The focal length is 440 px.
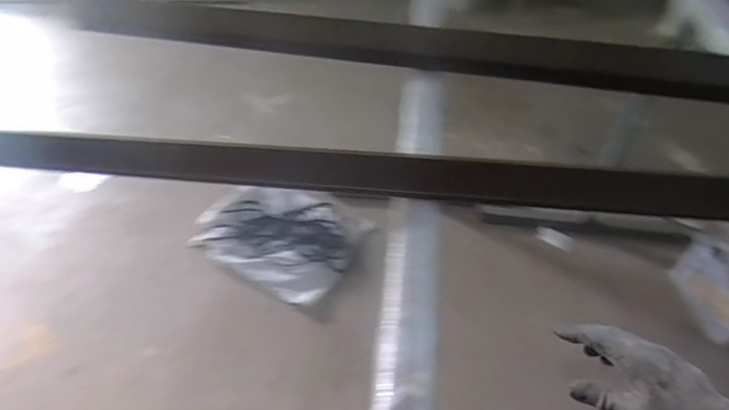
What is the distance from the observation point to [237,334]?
4.831 ft

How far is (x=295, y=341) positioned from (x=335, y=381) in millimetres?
191

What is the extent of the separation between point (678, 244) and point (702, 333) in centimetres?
28.2

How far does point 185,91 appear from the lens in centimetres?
207.4

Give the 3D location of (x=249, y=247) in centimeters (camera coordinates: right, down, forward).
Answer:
(-45.0, 16.5, 171.3)

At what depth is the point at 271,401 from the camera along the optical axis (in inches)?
53.05

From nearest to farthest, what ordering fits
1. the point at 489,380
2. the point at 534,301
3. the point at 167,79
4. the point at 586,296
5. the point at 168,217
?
1. the point at 489,380
2. the point at 586,296
3. the point at 534,301
4. the point at 168,217
5. the point at 167,79

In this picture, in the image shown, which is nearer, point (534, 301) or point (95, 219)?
point (534, 301)

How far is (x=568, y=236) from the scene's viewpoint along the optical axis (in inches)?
63.85

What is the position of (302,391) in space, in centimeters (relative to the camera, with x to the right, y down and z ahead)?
(-19.2, 58.3, 137.3)

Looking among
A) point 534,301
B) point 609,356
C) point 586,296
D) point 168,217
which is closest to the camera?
point 609,356

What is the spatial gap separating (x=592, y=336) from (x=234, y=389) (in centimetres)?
120.3

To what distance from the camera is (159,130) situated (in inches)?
85.46

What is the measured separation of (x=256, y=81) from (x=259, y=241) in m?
0.71

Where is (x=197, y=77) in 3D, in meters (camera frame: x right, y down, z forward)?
(-0.772, -0.593, 2.034)

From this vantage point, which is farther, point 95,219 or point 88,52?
point 88,52

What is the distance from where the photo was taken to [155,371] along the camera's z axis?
1.36 meters

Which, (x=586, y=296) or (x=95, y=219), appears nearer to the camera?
(x=586, y=296)

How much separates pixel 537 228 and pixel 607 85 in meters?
1.05

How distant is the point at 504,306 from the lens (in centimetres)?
165.1

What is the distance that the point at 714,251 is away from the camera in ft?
4.36

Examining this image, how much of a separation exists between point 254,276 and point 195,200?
18.89 inches

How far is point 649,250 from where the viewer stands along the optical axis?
1.52m
